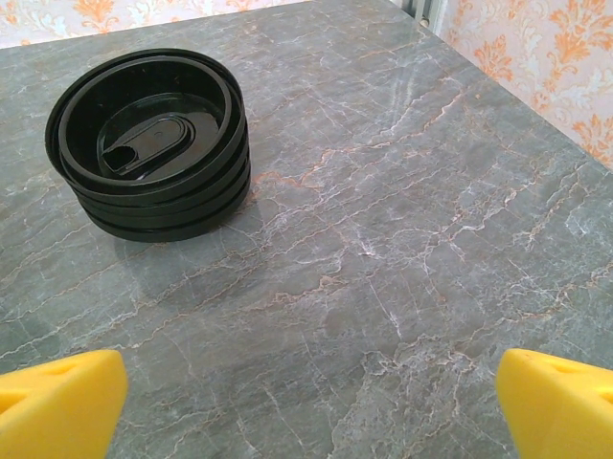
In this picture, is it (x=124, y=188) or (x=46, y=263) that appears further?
(x=46, y=263)

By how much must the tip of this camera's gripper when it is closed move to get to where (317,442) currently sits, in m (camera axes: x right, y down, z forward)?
(0.002, 0.046, 0.046)

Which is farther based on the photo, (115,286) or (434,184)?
(434,184)

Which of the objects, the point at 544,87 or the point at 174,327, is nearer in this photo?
the point at 174,327

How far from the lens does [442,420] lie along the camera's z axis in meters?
0.143

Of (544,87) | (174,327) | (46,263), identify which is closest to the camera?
(174,327)

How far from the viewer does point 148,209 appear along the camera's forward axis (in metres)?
0.163

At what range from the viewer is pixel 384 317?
17.0 centimetres

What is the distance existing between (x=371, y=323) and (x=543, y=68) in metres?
0.297

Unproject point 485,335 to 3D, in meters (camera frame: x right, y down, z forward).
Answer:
(0.077, 0.048, 0.164)

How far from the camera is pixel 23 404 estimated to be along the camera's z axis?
0.214 ft

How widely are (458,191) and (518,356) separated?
0.150m

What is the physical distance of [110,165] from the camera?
17.7 centimetres

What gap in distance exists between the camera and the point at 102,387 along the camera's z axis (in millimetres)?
84

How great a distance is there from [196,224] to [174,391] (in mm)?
74

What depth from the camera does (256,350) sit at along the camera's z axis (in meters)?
0.162

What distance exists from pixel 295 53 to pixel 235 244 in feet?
0.704

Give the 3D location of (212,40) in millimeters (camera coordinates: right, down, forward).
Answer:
(-93, -177, 353)

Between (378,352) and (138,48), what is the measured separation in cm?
34.5

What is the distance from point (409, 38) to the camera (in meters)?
0.349

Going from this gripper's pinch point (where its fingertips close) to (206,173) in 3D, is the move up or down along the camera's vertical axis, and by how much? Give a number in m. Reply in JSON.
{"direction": "up", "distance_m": 0.058}

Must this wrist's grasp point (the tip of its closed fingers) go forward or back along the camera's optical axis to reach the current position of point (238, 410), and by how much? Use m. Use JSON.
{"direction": "forward", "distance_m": 0.053}

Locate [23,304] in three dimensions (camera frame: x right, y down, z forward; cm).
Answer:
(-13.7, 3.7, 17.7)

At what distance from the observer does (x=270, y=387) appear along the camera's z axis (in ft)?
0.497

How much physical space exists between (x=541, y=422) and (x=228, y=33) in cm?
38.6

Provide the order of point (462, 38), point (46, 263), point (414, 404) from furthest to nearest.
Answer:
point (462, 38) > point (46, 263) > point (414, 404)

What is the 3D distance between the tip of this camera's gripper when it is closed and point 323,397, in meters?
0.065
